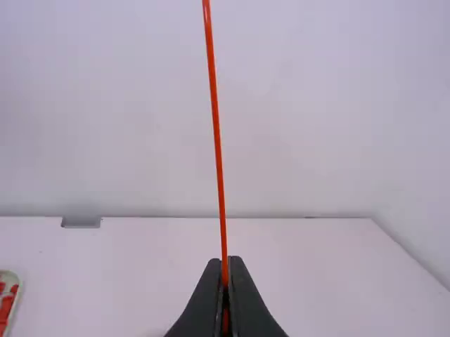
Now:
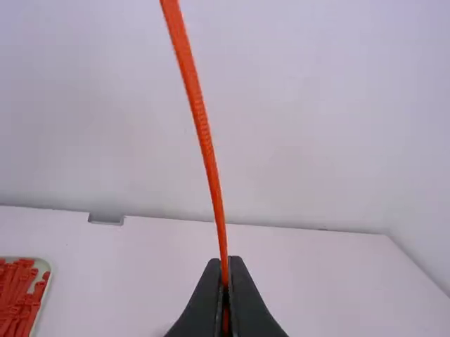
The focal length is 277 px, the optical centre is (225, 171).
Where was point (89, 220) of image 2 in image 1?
[62, 225]
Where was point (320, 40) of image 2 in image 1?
[297, 20]
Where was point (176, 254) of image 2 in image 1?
[159, 254]
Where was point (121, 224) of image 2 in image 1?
[98, 226]
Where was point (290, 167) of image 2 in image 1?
[274, 156]
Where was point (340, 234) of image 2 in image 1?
[327, 221]
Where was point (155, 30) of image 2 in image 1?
[119, 14]
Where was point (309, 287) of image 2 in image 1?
[298, 278]
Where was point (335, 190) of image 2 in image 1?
[320, 177]
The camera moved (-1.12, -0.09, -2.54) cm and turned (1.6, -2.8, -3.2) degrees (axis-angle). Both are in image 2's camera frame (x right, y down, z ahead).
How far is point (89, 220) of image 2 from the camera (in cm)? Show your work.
In image 1: (62, 225)
Lens distortion: small
Without the rotation = (62, 225) rotated by (-1.6, 2.8, 3.2) degrees = (76, 223)
Parallax in x = 76 − 89 = -13 px
Pixels from centre = 76 − 225 = -149 px
Depth = (focal length × move right − pixels from centre × move ahead) ÷ parallax = (277 × (-1.12) − (-149) × (-2.54)) ÷ (-13) = (-310.24 − 378.46) ÷ (-13) = -688.7 ÷ (-13) = 53.0 cm
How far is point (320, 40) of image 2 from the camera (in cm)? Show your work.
In image 1: (297, 20)
Lens distortion: small
Without the rotation = (297, 20) rotated by (-1.6, 2.8, 3.2) degrees = (319, 32)
Parallax in y = 32 − 40 = -8 px, too small to triangulate
Depth by eye ≈ 50.9 cm
